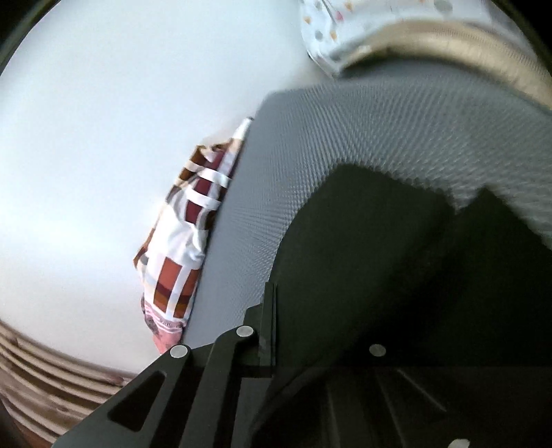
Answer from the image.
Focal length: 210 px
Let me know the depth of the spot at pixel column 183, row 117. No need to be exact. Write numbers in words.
Forty-five centimetres
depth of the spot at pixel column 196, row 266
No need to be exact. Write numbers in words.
Forty-seven centimetres
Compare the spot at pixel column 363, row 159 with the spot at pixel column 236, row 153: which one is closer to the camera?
The spot at pixel column 363, row 159
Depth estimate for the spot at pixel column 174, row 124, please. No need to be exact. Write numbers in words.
Forty-five centimetres
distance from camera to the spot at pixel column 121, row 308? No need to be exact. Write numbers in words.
Sixty-seven centimetres
